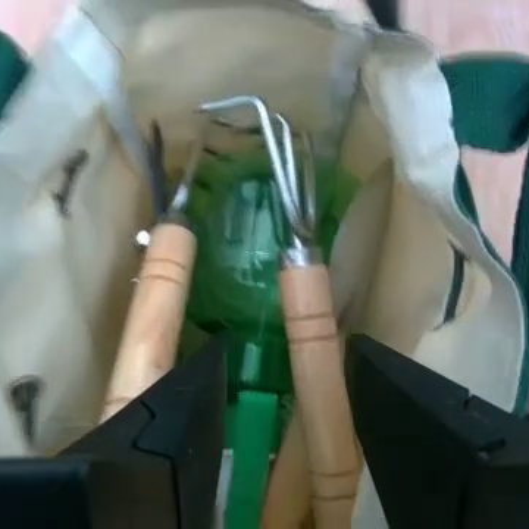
L/R offset from the gripper to the fork at (310,328)	12mm to the right
the fork at (310,328) offset from the gripper tips along pointing direction	35mm
